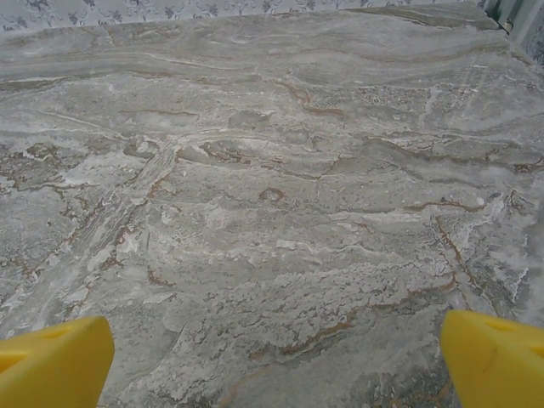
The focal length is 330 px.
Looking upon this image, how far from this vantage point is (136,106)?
270 mm

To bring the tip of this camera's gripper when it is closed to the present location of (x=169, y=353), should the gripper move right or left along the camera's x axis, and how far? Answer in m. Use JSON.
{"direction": "left", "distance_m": 0.048}

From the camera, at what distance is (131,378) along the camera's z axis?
144mm

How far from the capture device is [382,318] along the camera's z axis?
0.511 feet

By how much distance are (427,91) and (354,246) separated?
0.535ft

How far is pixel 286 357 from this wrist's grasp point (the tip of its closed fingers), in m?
0.06

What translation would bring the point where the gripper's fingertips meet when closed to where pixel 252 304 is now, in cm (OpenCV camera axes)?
(-1.1, 1.4, 7.0)

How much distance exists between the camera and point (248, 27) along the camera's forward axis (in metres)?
0.35

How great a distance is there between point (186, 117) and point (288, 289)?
16.2cm

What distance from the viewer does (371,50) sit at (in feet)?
1.02

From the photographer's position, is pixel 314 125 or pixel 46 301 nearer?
pixel 46 301

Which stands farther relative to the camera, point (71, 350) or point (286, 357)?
point (286, 357)

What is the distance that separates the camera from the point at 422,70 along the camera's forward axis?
28.4cm

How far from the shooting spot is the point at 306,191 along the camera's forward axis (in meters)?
0.21

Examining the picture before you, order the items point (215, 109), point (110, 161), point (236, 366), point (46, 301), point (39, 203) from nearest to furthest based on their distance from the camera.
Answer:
point (236, 366), point (46, 301), point (39, 203), point (110, 161), point (215, 109)

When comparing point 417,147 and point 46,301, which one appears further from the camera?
point 417,147

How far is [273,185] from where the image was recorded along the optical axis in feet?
0.69

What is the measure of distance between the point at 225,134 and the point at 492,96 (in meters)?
0.21

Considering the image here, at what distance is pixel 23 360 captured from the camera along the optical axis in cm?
6.9

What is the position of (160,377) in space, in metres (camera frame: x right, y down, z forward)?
(-0.049, 0.076, 0.144)

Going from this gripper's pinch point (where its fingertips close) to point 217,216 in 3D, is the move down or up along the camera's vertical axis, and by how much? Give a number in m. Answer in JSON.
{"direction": "up", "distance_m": 0.028}

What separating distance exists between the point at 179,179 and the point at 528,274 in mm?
203

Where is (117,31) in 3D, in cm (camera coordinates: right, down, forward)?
(-17.0, -18.9, 35.9)

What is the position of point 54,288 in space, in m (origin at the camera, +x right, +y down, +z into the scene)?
(-0.115, 0.044, 0.173)

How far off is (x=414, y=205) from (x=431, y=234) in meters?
0.02

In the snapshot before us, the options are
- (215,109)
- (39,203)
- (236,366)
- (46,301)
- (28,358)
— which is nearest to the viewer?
(28,358)

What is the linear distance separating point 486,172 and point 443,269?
8.3 centimetres
